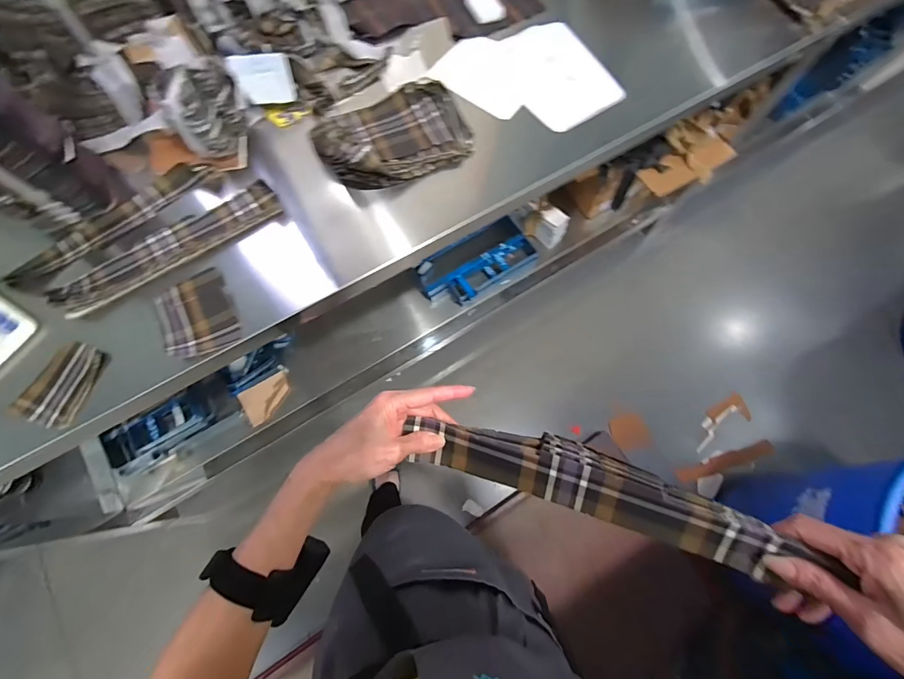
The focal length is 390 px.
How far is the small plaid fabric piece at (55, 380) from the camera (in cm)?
56.6
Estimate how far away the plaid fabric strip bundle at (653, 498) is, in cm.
34.7
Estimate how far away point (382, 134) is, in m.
0.645
